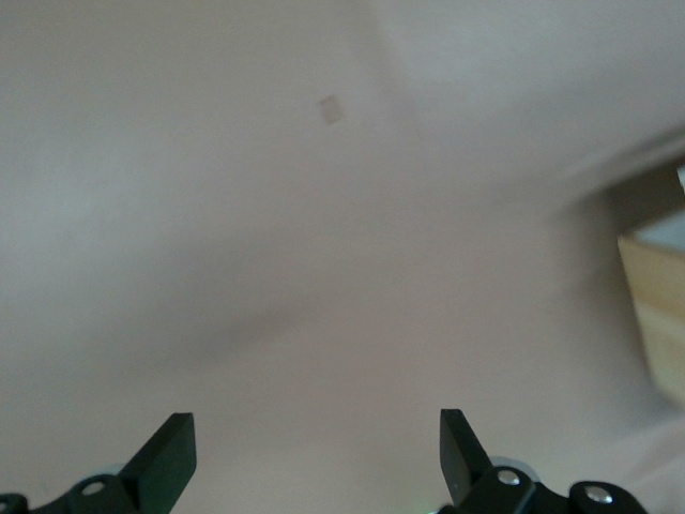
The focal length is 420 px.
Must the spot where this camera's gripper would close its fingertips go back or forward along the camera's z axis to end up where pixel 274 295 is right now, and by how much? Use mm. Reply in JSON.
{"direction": "forward", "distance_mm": 393}

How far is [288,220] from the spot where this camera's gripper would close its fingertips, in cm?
38.9

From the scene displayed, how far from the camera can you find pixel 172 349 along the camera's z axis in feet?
1.871

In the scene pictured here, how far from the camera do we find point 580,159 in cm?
52.9

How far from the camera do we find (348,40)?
1.566ft

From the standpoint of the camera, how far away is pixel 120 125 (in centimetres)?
48.9

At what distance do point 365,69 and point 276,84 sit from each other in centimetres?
10.6

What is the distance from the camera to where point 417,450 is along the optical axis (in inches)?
25.13

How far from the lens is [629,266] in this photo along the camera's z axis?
56.3 cm

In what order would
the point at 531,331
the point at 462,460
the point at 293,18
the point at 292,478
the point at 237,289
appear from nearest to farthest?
1. the point at 462,460
2. the point at 293,18
3. the point at 237,289
4. the point at 531,331
5. the point at 292,478

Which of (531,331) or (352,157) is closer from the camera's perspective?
(352,157)

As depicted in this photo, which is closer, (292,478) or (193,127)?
(193,127)

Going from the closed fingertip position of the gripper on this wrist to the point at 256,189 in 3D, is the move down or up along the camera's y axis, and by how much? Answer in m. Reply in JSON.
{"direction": "up", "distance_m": 0.153}

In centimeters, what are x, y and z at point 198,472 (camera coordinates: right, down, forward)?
(-22.4, 32.1, 62.6)

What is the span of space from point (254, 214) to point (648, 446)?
2.341ft

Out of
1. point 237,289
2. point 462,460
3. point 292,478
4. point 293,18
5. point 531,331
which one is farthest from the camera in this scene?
point 292,478

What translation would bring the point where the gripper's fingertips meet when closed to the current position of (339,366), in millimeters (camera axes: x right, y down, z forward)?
(2, 87, 427)

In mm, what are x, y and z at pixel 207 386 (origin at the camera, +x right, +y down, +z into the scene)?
(-198, 177, 589)

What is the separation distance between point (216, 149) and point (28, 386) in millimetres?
427

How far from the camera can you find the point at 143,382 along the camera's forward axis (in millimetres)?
582

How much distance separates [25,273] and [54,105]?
0.712 feet

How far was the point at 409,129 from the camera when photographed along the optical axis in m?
0.508

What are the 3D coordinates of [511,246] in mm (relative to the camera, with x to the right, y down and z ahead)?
(222, -20, 557)

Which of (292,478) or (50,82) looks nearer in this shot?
(50,82)

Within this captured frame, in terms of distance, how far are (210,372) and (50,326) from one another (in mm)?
219

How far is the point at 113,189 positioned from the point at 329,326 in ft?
1.065

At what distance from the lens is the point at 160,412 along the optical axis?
0.596 meters
